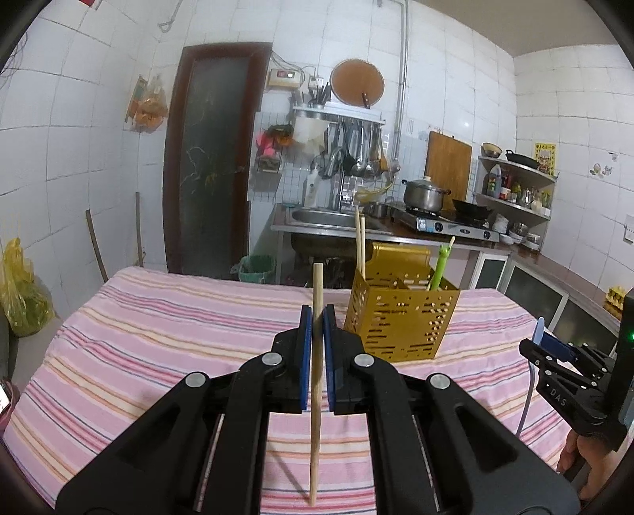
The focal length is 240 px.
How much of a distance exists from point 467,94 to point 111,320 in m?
2.391

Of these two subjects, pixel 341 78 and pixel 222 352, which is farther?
pixel 341 78

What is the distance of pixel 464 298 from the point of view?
534 millimetres

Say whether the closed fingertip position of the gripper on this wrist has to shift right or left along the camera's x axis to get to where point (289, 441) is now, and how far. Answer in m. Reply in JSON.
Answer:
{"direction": "left", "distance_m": 0.029}

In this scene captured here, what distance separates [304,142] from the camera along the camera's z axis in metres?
1.296

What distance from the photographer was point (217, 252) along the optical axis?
1.648 m

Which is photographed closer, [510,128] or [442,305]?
[442,305]

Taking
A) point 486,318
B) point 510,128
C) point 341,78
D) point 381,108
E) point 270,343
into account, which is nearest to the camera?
point 270,343

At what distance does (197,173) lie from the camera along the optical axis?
1446 mm

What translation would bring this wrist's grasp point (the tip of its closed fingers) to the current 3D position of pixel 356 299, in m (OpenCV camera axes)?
(0.057, 0.033, 0.214)

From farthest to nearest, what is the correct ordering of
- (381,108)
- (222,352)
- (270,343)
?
(381,108) > (270,343) > (222,352)

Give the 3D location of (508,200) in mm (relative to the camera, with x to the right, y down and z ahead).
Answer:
(1515, -408, 1460)

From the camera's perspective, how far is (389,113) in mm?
1427

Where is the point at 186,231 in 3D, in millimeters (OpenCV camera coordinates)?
(-933, -149, 1570)

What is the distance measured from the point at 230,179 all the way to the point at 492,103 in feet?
7.504

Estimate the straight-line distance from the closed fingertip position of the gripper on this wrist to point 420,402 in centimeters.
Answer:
7.8

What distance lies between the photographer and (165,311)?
361 mm

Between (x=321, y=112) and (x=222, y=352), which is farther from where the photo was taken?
(x=321, y=112)

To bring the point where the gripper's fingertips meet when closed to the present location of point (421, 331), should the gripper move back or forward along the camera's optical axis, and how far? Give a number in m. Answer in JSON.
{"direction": "forward", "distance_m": 0.195}

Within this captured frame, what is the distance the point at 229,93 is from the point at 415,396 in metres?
1.733

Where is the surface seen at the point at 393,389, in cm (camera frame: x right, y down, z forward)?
(2.2, 4.0, 6.0)

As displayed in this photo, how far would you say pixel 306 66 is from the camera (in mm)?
1253

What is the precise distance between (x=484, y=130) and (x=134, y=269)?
94.07 inches

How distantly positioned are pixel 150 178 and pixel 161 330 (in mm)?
1556

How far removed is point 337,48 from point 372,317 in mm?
1729

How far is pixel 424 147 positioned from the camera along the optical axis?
153.9 cm

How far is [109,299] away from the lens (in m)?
0.335
